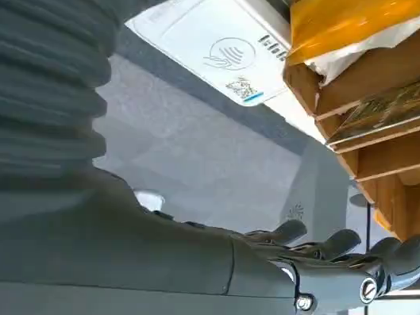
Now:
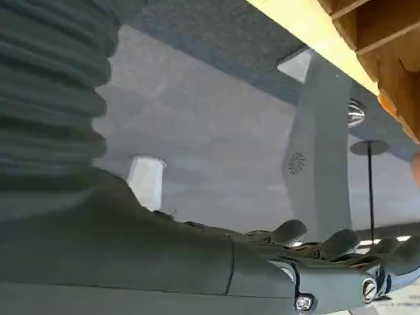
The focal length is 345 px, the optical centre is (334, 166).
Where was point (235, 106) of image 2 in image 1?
[241, 152]
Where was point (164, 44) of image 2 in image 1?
[180, 91]
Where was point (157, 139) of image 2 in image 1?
[161, 176]
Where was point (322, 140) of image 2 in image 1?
[323, 196]
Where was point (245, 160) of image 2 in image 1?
[245, 203]
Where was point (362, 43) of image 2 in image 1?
[362, 172]
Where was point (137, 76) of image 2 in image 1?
[151, 117]
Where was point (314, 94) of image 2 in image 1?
[319, 150]
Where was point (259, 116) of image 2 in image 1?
[263, 163]
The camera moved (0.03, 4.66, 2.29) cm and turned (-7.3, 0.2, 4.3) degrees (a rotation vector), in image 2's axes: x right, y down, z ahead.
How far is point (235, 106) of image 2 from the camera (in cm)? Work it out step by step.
In image 1: (241, 152)
Lens distortion: small
With the camera's turn undone = (241, 152) rotated by (7.3, -0.2, -4.3) degrees = (236, 115)
Disparity in y = 115 - 106 = 9 px, too small to triangulate
Depth by eye ~ 198.7 cm
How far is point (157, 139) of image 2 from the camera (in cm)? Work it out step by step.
In image 1: (161, 176)
Lens distortion: small
With the camera's turn undone = (161, 176) rotated by (7.3, -0.2, -4.3) degrees = (159, 145)
Disparity in y = 145 - 139 = 6 px, too small to triangulate
Depth by eye ~ 240.9 cm
